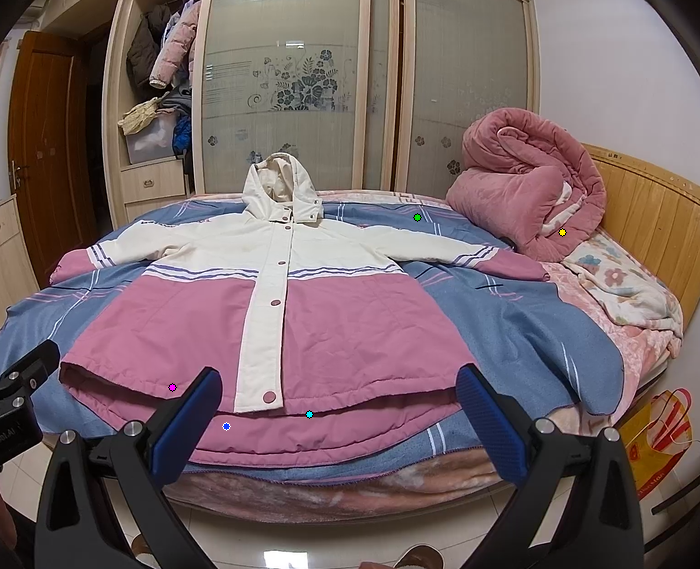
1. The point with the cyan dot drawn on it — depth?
28.0 centimeters
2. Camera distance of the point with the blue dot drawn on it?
25.3 centimeters
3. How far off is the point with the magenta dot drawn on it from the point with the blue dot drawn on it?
7.6 centimeters
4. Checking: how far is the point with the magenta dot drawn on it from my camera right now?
25.2 centimeters
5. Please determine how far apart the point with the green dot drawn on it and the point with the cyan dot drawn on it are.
80.3 centimeters
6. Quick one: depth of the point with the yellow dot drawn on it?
74.0 centimeters
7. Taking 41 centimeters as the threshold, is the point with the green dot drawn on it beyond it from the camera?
Yep
